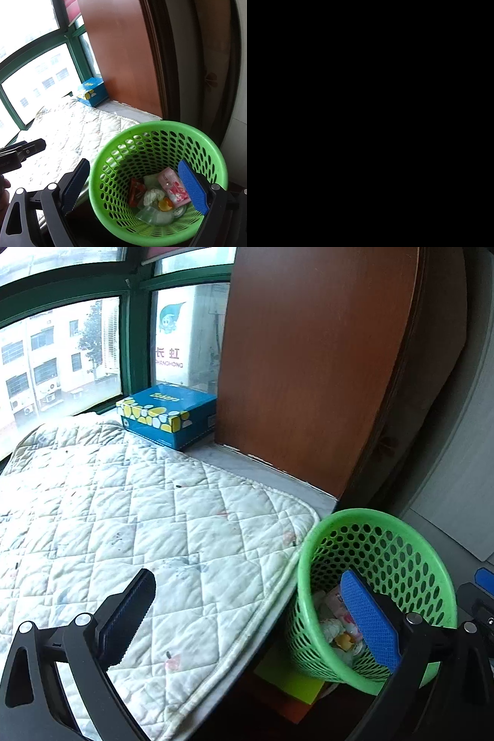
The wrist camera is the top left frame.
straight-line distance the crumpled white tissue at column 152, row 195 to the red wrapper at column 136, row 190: 2.4 inches
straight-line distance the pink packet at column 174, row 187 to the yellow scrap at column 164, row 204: 2.4 inches
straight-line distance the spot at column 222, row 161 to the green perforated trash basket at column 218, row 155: 0.6 inches
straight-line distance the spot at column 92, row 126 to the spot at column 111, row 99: 7.2 inches
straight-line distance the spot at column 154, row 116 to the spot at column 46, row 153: 17.6 inches
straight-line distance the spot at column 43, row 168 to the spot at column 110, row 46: 19.2 inches
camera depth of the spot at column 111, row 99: 23.3 inches
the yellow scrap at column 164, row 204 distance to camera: 11.9 inches
